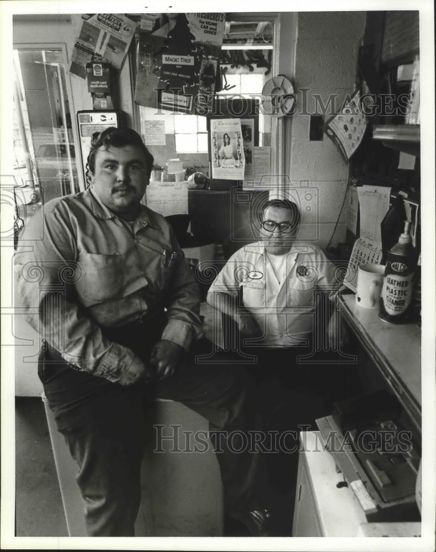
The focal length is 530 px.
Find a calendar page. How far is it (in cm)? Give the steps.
Position in the image: (368, 231)
Opposite edges: (354, 291), (378, 186)
Span in the image = √((378 - 354)² + (291 - 186)²) = 108 px
Physical span ≈ 26.7 cm
Depth = focal length · physical span / span in the image = 530 · 26.7 / 108 = 131.0 cm
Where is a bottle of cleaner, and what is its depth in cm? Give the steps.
Position in the image: (398, 280)
Opposite edges: (393, 323), (407, 221)
Span in the image = √((407 - 393)² + (323 - 221)²) = 103 px
Physical span ≈ 22.7 cm
Depth = focal length · physical span / span in the image = 530 · 22.7 / 103 = 116.8 cm
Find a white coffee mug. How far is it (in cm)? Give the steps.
Position in the image: (369, 285)
Opposite edges: (366, 308), (372, 264)
Span in the image = √((372 - 366)² + (308 - 264)²) = 44 px
Physical span ≈ 10.3 cm
Depth = focal length · physical span / span in the image = 530 · 10.3 / 44 = 124.1 cm
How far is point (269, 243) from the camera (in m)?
1.359
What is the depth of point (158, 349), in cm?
134.0
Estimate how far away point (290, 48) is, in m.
1.244
